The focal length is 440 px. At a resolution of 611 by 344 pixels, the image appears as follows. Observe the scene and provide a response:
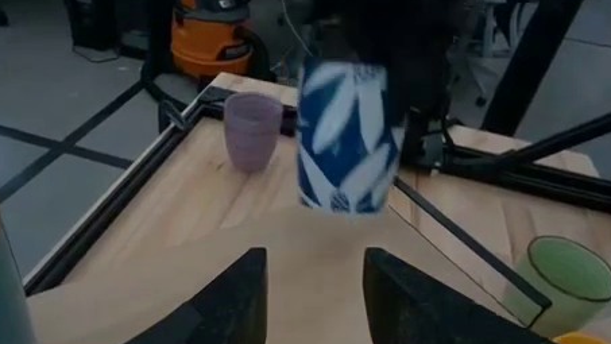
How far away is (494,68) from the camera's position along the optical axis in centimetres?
353.7

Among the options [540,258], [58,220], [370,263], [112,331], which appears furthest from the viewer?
[58,220]

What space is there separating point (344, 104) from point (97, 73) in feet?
9.822

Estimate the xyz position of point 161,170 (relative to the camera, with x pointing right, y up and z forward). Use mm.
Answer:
(-217, 2, 647)

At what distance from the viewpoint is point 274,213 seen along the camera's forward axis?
1.264 feet

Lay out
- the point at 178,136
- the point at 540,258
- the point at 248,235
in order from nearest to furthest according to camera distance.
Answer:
1. the point at 248,235
2. the point at 540,258
3. the point at 178,136

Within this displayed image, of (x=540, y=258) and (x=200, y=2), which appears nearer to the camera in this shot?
(x=540, y=258)

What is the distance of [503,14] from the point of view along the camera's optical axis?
11.030 ft

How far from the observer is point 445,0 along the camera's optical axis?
26.5cm

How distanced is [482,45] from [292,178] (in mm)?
3327

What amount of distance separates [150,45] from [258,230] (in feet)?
9.581

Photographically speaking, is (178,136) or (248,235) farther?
(178,136)

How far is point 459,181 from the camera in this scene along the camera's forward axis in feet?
2.469

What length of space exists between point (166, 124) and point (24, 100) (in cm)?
224.1

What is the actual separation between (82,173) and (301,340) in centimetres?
204.5

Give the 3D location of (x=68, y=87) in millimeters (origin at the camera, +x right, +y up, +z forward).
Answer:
(-1480, 529, 2666)

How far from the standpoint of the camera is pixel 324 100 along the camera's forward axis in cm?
31.3

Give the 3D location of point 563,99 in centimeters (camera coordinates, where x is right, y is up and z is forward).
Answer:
(197.0, 55.4, 346.5)

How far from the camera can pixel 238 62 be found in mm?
2846

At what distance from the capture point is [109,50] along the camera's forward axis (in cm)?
320.2

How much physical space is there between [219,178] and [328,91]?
37.7 centimetres

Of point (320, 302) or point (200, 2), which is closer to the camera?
point (320, 302)

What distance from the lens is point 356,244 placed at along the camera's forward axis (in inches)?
14.56
